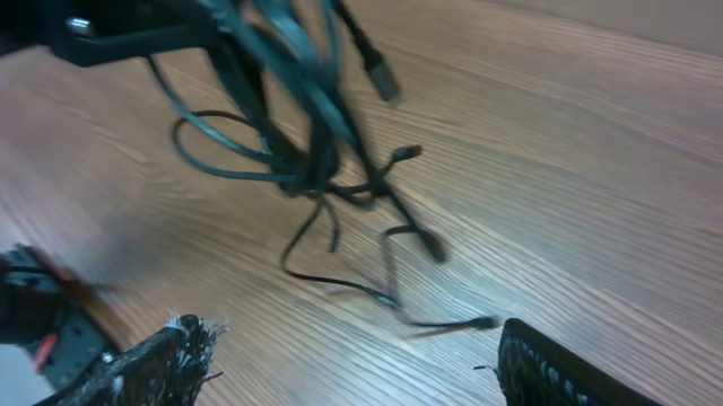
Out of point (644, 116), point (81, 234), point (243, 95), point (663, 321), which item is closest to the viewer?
point (243, 95)

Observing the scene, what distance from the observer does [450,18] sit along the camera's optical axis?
0.611 m

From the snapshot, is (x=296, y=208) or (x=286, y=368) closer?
(x=286, y=368)

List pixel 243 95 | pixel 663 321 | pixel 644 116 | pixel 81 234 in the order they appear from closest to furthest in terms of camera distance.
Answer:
1. pixel 243 95
2. pixel 663 321
3. pixel 644 116
4. pixel 81 234

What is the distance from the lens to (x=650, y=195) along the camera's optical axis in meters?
0.416

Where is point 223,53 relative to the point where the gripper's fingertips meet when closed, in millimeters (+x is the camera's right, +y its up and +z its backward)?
(-61, 102, -71)

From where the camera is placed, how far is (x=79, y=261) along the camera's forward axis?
0.528 meters

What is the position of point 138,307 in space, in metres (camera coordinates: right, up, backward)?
(-0.287, -0.139, -0.474)

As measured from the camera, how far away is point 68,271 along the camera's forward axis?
52.3 cm

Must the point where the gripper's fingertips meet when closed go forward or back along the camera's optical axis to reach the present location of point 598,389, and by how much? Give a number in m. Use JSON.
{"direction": "back", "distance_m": 0.036}

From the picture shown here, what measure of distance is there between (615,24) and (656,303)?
410mm

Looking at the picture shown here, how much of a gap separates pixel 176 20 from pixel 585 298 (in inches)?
16.81

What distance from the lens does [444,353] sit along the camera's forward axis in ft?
1.252

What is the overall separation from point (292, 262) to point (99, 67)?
63.4 centimetres

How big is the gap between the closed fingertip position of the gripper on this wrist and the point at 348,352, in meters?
0.332

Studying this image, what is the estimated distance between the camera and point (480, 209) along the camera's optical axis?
0.446 meters

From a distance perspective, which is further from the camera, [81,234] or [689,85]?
[81,234]

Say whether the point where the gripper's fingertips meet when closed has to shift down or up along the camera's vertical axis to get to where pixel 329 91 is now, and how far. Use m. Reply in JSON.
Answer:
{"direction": "up", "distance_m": 0.081}

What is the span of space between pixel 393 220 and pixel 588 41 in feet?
1.310

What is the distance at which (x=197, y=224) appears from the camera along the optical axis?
0.516m

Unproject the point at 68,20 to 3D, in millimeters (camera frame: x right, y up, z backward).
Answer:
(-125, 78, -157)

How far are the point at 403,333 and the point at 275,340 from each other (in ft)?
0.485

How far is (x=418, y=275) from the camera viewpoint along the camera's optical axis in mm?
424

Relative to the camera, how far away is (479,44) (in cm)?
57.1

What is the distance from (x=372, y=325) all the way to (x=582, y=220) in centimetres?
26.8

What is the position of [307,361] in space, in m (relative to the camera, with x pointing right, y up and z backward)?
(-0.055, -0.177, -0.403)

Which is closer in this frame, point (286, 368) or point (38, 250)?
point (286, 368)
